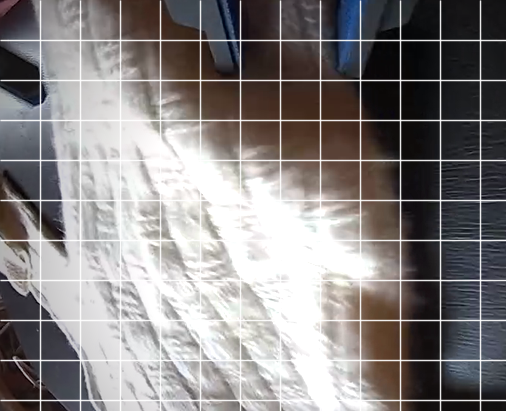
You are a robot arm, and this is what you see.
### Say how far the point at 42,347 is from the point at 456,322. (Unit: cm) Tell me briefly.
62.0 cm

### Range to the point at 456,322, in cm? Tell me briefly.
14.6 cm from the camera.

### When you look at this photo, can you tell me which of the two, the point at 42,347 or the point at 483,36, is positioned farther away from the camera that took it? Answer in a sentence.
The point at 42,347 is further.

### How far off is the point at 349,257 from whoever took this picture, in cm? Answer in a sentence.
The depth is 13.9 cm.

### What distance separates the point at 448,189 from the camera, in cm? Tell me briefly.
13.6 cm or so.

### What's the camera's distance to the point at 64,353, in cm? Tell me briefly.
About 51.7 cm.

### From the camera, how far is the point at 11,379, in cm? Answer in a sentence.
That's 131.7 cm.

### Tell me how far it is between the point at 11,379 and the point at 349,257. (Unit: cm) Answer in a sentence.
I'd say 156.9 cm.

